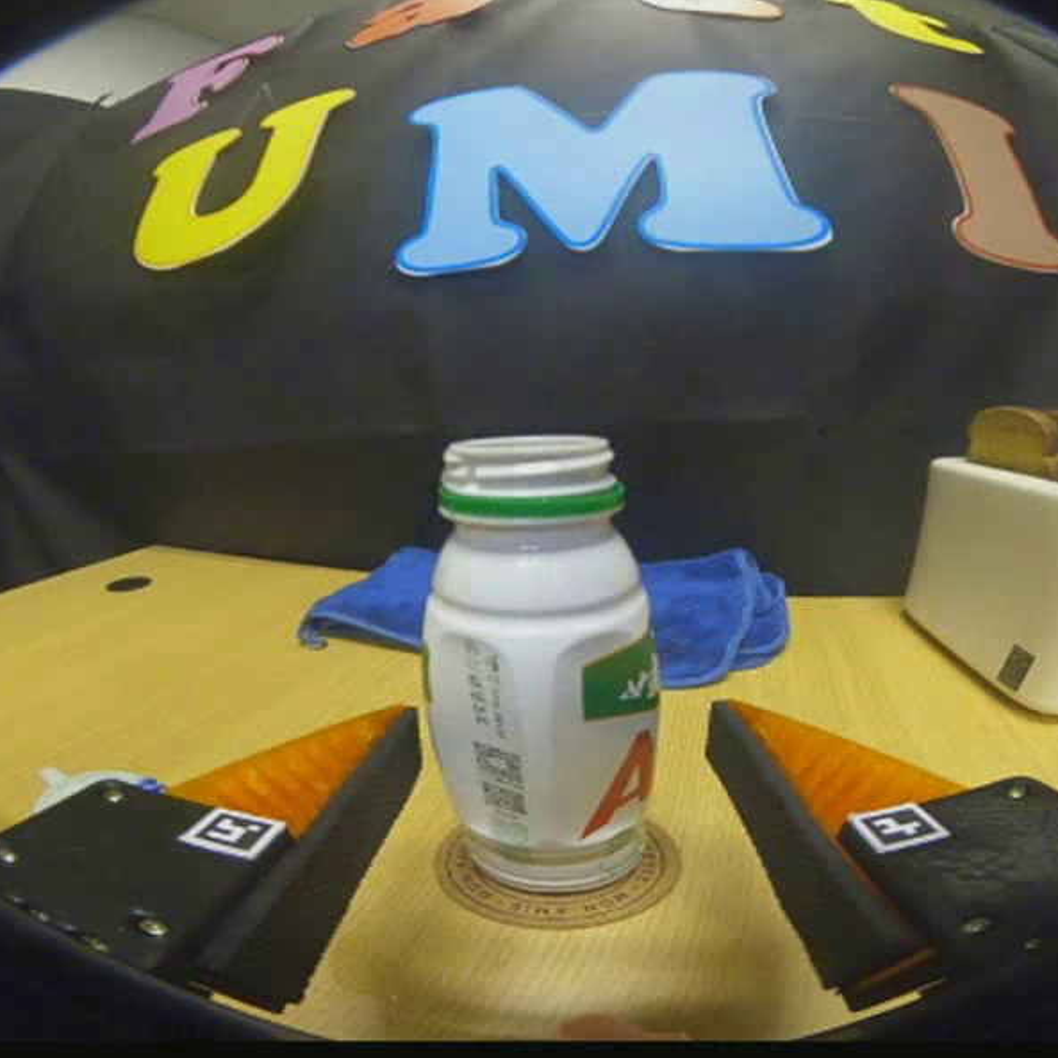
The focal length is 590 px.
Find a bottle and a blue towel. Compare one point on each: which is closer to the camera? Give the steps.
Bottle: at (539, 666), depth ≈ 12.5 cm
Blue towel: at (709, 612), depth ≈ 37.6 cm
Comparison: 12.5 < 37.6
Closer to the camera: bottle
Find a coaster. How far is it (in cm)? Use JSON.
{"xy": [557, 889], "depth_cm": 16.2}
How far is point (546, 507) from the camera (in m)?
0.12
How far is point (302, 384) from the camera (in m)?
0.50
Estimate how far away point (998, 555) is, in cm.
26.0
